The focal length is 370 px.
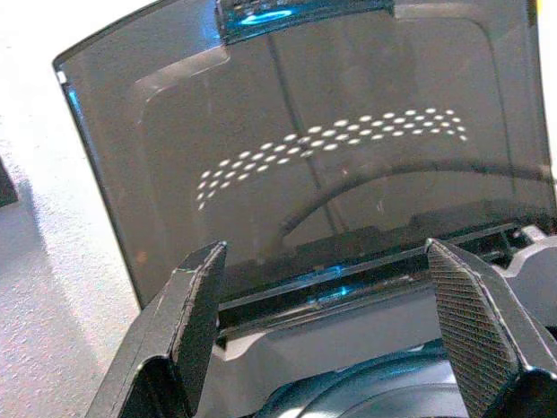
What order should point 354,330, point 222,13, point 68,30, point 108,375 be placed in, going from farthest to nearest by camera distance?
point 68,30, point 354,330, point 222,13, point 108,375

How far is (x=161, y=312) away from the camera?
0.252 feet

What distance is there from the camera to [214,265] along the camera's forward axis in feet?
0.30

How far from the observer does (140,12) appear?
0.31 m

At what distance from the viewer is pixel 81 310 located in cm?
51.3

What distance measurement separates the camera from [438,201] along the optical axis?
374 millimetres

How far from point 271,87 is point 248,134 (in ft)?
0.15

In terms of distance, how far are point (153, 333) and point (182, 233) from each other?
11.60 inches

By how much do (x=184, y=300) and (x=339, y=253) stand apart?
31.1 centimetres

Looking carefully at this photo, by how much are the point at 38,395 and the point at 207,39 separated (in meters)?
0.41

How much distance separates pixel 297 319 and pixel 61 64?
32.0 centimetres

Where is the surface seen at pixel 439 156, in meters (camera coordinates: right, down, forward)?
(0.160, -0.052, 0.361)

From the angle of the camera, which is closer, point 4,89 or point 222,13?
point 222,13

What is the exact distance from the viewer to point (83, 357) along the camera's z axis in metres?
0.50

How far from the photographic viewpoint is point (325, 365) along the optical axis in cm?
37.7

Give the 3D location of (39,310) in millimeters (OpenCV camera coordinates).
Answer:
(-286, 122, 435)

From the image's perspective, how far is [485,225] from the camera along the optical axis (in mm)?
381

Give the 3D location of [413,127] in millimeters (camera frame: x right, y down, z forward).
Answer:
(129, -78, 349)

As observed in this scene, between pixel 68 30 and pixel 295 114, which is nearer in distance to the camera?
pixel 295 114

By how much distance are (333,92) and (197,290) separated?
287mm

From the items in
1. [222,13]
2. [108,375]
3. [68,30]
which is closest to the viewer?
[108,375]

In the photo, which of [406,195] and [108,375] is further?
[406,195]

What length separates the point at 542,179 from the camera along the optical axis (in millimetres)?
375
